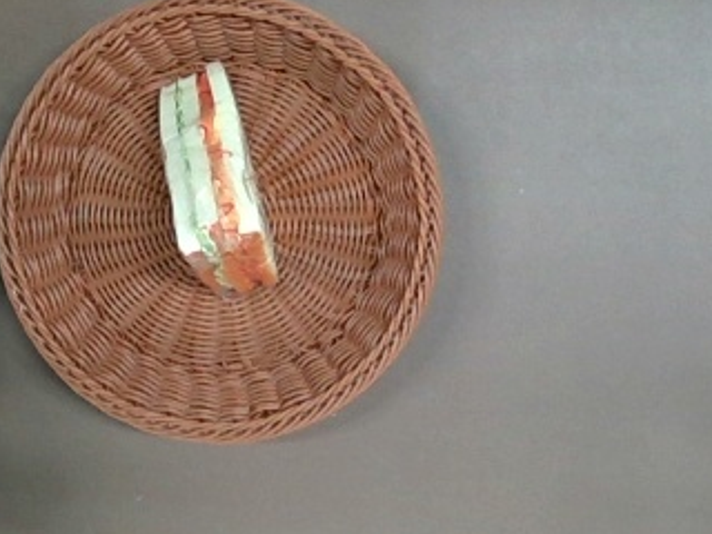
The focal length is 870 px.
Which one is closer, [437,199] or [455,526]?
[437,199]

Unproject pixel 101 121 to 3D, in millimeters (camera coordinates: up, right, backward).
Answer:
(98, -172, -575)

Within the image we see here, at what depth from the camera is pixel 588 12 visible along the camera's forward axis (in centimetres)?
60.7

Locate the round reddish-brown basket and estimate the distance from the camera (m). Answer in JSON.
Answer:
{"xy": [76, 283], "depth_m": 0.581}

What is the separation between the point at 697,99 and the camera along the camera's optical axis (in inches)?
24.31

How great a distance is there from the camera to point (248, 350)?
598 mm

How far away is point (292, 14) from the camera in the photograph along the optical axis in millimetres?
542

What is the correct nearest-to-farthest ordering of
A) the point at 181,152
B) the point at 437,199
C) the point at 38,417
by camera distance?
the point at 181,152 → the point at 437,199 → the point at 38,417

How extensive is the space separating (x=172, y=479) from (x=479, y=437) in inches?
8.91

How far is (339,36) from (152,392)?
262 mm

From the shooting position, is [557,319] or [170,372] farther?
[557,319]

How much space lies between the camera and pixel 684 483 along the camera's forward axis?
2.109ft

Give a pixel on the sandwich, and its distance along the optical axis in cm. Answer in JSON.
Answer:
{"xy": [216, 183], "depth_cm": 49.4}

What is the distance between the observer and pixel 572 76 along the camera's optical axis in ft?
2.003

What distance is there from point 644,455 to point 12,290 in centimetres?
45.9

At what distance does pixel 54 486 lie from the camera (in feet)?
2.011

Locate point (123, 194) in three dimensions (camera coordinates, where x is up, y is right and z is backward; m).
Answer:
(0.049, -0.160, -0.583)

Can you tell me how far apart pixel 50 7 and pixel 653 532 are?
0.571m

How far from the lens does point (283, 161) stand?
0.586 metres
